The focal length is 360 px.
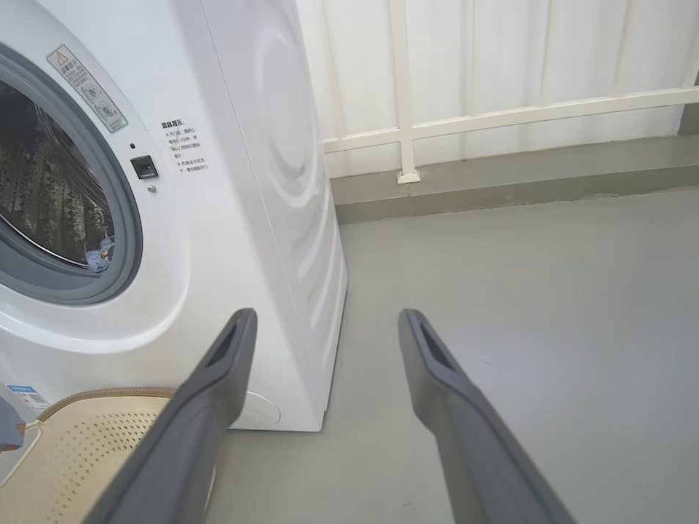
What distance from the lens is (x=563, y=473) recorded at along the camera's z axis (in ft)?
1.547

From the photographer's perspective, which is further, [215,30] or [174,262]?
[174,262]

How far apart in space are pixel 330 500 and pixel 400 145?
1009mm

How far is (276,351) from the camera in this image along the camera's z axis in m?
0.449

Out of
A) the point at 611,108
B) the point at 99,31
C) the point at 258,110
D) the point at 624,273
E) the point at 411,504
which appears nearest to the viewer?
the point at 99,31

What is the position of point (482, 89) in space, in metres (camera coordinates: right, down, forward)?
(0.391, -0.508, 1.077)

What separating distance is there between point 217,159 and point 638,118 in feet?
4.481

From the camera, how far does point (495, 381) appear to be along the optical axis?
1.978 ft

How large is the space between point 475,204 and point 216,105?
0.950m

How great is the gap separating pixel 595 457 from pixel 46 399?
34.37 inches

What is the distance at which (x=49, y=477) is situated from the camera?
1.622ft

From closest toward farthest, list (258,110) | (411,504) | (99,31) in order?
(99,31), (258,110), (411,504)

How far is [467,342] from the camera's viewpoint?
2.253 feet

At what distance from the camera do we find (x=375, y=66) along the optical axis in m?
1.027

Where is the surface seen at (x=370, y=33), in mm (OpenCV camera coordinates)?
(60, -634, 982)

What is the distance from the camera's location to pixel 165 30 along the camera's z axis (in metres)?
0.260

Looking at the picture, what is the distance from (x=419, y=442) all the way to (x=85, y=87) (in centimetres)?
59.7

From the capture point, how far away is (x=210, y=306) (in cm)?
41.5

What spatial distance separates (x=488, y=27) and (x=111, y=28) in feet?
3.376

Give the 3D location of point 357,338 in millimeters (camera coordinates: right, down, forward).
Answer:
(17, 159, 737)

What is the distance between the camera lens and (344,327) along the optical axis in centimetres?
77.3

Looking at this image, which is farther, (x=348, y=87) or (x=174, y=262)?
(x=348, y=87)

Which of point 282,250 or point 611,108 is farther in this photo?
point 611,108
